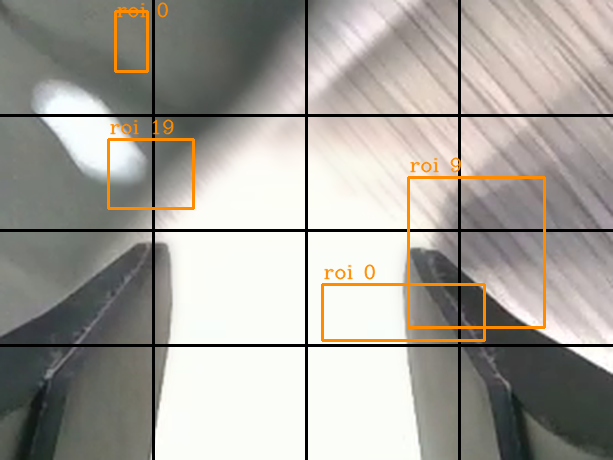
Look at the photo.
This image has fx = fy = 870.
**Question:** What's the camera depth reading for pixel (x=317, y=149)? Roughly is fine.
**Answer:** It's 15 cm away.

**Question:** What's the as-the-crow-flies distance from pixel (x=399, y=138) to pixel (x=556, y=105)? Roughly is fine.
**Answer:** Around 3 cm, point to point.

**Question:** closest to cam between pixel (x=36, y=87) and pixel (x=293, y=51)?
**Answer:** Pixel (x=293, y=51), I think.

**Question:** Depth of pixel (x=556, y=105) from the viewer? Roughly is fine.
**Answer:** It's 12 cm away.

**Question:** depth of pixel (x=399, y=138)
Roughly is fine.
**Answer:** It's 14 cm away.

